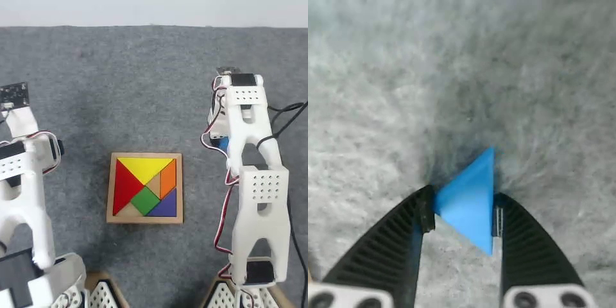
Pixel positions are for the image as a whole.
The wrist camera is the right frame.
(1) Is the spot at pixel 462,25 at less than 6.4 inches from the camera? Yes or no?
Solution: Yes
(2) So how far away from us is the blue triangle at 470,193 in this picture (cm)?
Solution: Around 10.5 centimetres
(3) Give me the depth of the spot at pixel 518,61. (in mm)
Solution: Around 90 millimetres
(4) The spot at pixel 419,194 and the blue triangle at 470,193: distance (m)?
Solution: Around 0.021 metres
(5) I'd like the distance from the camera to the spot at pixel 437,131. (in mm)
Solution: Around 105 millimetres
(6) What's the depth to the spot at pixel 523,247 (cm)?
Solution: Around 9.2 centimetres
